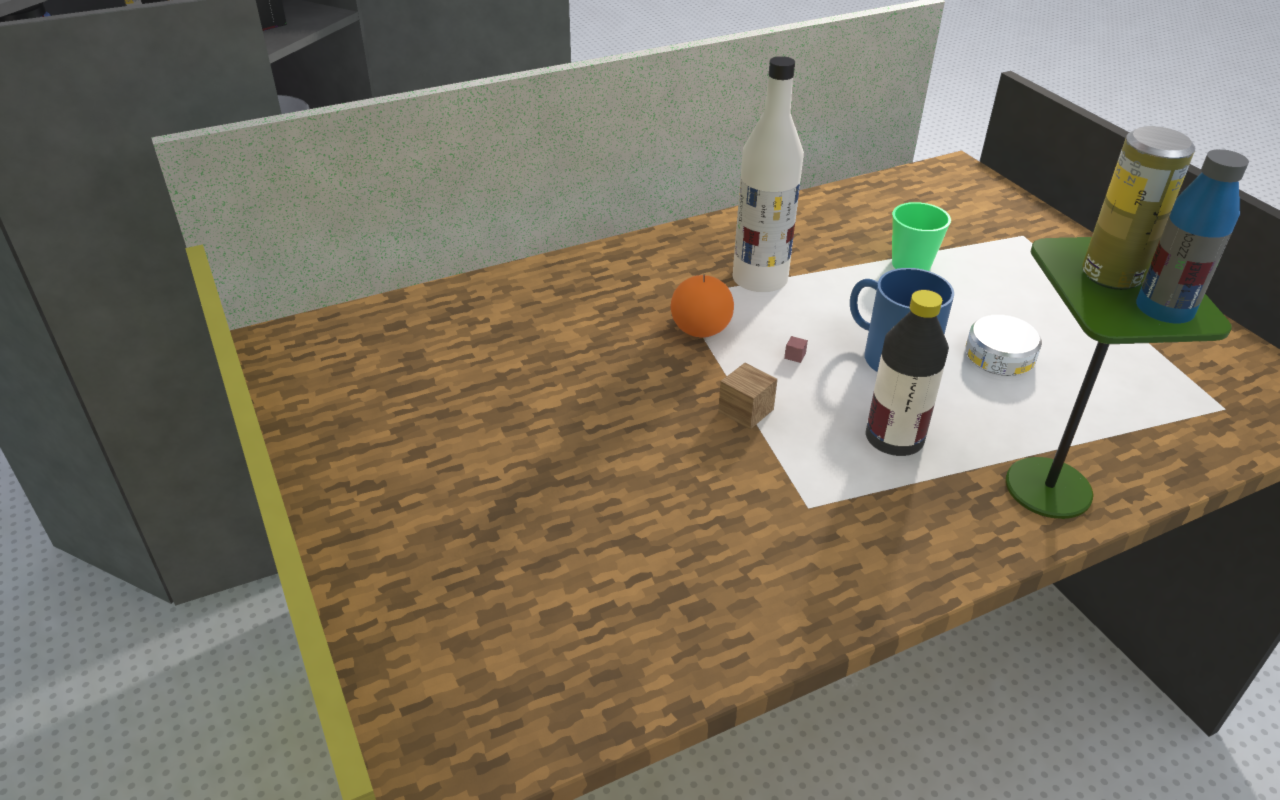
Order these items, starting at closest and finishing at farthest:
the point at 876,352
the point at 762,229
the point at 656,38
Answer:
the point at 876,352, the point at 762,229, the point at 656,38

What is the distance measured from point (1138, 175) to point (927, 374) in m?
0.287

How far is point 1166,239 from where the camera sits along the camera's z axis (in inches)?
32.85

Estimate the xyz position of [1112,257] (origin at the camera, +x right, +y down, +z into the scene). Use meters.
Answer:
(0.411, -0.124, 0.881)

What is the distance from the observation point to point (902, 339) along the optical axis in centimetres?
103.6

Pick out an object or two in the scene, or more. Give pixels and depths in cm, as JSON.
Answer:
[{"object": "can", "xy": [1003, 345], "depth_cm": 121.5}, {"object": "bottle", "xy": [1194, 240], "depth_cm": 81.4}]

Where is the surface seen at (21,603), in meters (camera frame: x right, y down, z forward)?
(-1.108, 0.365, 1.816)

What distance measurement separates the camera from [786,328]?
129.6 cm

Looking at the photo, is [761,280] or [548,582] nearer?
[548,582]

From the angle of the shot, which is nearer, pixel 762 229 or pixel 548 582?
pixel 548 582

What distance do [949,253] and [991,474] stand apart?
0.452m

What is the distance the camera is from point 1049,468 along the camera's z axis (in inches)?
43.00

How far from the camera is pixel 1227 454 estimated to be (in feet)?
3.687

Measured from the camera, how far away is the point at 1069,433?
102.1cm

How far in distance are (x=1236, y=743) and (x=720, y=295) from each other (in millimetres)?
1163

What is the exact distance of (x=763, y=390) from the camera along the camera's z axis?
3.701 feet

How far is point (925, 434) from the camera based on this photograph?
1.112 meters

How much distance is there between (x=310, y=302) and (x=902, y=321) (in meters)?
0.846
